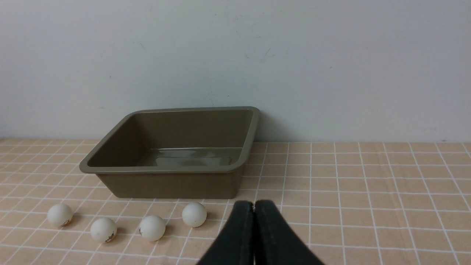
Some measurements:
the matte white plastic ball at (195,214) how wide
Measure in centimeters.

3.9 centimeters

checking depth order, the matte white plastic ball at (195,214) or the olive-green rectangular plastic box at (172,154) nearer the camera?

the matte white plastic ball

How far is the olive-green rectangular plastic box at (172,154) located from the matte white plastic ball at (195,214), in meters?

0.251 meters

